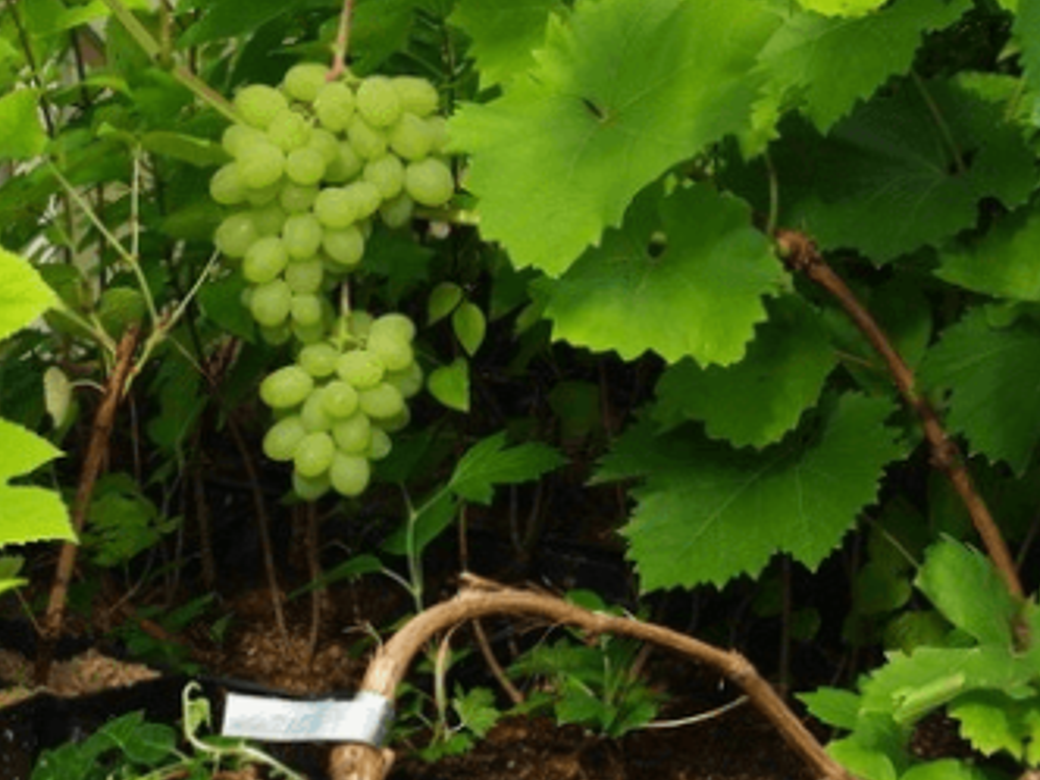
> How far is the bunch of green grapes near (x=321, y=186) from me, looking through this camera?
(a) 1.90 meters
(b) 1.11 meters
(a)
> For the bunch of green grapes near (x=321, y=186), is its width over 0.06 meters?
(a) Yes
(b) No
(a)
> The large grape leaf near (x=609, y=114) to the brown branch near (x=368, y=778), how far?
(a) 0.09 meters
(b) 0.18 meters
(c) 0.37 meters
(d) 0.04 meters
(c)
